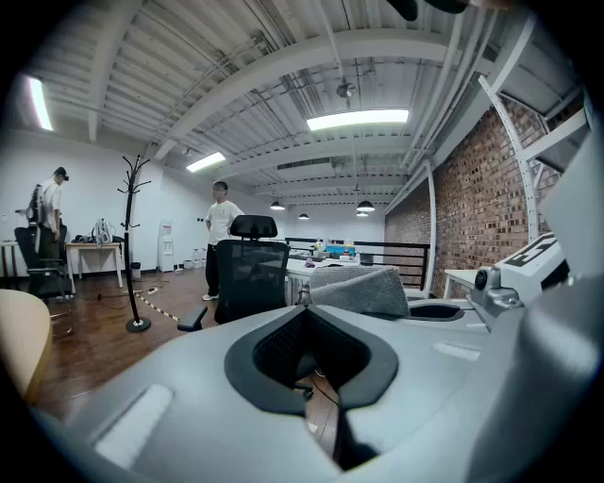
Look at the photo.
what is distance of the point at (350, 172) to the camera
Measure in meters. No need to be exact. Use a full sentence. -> The point at (350, 172) has a depth from the camera of 3.5 m.
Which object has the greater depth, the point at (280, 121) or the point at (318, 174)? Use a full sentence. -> Out of the point at (280, 121) and the point at (318, 174), the one further from the camera is the point at (318, 174).
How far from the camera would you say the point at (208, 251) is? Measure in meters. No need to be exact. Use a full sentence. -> The distance from the camera to the point at (208, 251) comes out to 1.8 m.
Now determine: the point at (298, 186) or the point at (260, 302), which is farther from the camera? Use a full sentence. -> Measured from the camera, the farther of the point at (298, 186) and the point at (260, 302) is the point at (298, 186).
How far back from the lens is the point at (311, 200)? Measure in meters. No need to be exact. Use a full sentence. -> The z-distance from the camera to the point at (311, 200) is 5.4 m.
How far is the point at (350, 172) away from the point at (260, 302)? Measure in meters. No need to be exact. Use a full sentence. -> The point at (350, 172) and the point at (260, 302) are 3.8 m apart.
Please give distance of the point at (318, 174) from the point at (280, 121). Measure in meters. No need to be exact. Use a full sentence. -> The straight-line distance between the point at (318, 174) and the point at (280, 121) is 1.7 m.
